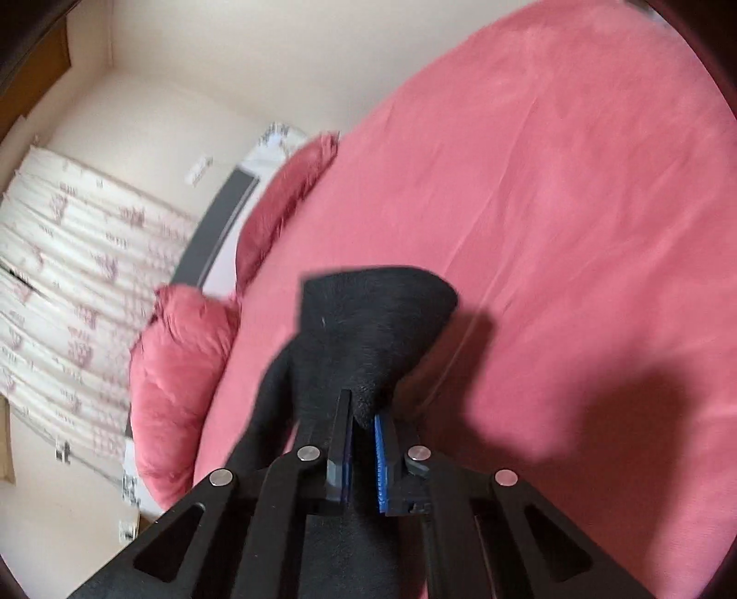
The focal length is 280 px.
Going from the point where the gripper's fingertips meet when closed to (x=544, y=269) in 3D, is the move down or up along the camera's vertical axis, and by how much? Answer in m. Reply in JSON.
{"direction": "up", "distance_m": 0.073}

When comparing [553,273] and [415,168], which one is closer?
[553,273]

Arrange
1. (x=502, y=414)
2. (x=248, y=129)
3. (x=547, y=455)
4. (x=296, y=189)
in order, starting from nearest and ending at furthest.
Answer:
(x=547, y=455), (x=502, y=414), (x=296, y=189), (x=248, y=129)

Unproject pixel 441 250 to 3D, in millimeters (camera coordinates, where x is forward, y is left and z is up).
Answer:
(267, -79, 69)

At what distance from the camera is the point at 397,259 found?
322 millimetres

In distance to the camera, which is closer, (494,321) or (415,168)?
(494,321)

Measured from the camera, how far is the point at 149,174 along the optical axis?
1.329 metres

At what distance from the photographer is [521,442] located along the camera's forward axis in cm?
13.8

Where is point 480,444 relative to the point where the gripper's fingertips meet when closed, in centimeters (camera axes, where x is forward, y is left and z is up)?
(3.0, -7.6, -4.3)

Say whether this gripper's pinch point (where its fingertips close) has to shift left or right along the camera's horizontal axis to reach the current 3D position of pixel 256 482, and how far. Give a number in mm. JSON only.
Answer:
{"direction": "left", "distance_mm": 32}

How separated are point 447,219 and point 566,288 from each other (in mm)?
159

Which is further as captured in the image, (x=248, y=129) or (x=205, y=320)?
(x=248, y=129)

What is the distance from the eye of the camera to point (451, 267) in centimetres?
24.7

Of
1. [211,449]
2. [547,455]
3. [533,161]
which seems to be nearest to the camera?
[547,455]

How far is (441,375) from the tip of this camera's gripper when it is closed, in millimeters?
101

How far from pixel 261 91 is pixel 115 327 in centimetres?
182.2

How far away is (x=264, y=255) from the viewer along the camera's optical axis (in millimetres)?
1111

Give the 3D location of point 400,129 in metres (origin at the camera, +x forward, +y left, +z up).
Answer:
(0.520, -0.089, 0.420)

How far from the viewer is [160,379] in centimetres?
80.0

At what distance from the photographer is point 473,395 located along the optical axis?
180 millimetres

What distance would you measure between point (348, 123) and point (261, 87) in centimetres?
68.8

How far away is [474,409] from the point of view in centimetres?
17.5

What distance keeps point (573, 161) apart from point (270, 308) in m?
0.695

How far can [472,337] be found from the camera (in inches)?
7.89

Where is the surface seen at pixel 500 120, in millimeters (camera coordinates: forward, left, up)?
(263, -179, 255)

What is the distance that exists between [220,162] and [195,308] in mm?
1396

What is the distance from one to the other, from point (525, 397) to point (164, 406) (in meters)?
1.017
